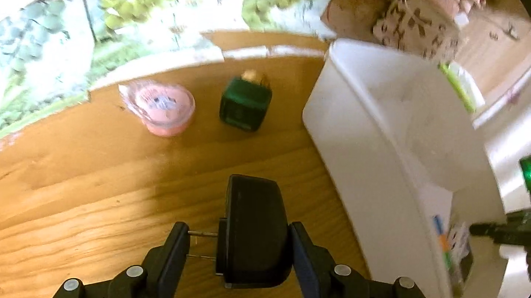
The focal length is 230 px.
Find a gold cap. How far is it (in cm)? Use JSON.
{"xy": [253, 76], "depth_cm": 18.7}
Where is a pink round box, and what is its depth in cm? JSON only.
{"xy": [166, 106], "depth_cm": 17.6}
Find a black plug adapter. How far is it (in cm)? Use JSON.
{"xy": [255, 228], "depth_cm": 10.3}
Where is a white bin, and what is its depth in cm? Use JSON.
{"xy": [364, 151], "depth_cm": 14.2}
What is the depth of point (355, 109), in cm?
13.9
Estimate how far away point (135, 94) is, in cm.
18.0
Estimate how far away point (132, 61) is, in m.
0.21
